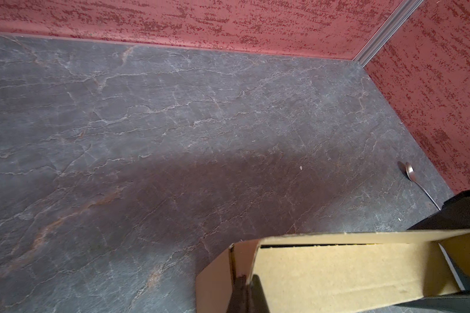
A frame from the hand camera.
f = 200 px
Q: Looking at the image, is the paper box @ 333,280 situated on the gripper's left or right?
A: That's right.
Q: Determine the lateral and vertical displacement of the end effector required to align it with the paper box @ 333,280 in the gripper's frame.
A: Move 5.6 centimeters right and 2.4 centimeters down.
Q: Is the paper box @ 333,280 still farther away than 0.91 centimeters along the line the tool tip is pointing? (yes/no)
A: yes
